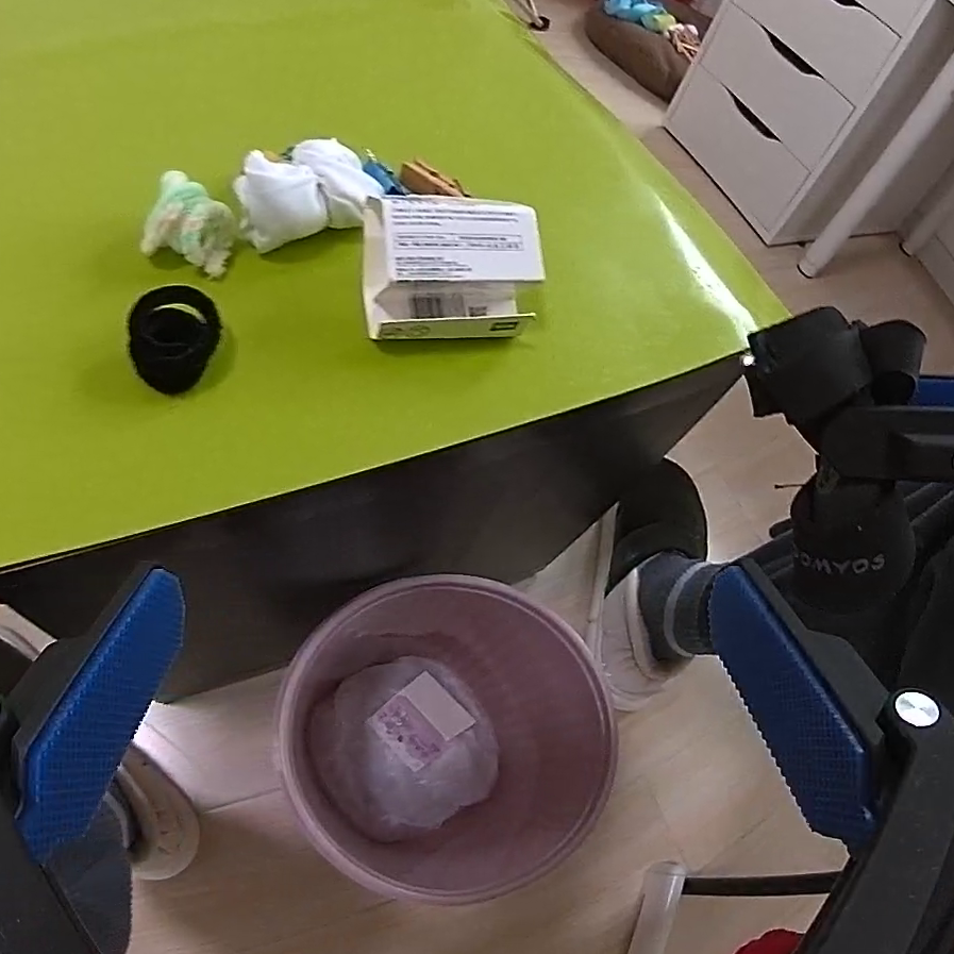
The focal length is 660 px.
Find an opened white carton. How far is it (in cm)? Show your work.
Pixel: (453, 267)
Edge pixels: (451, 194), (455, 339)
Apparent size = √((455 - 451)² + (339 - 194)²) = 145 px
True size ≈ 5.9 cm
Distance = focal length × true size / apparent size = 660 × 5.9 / 145 = 26.9 cm
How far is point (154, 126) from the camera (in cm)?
32.1
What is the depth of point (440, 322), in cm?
26.2
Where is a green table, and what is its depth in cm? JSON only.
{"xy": [228, 22], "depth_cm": 39.9}
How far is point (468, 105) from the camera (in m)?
0.393
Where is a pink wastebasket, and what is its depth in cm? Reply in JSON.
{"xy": [448, 748], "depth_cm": 50.1}
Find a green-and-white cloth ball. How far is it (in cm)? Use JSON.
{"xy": [187, 224], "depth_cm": 25.0}
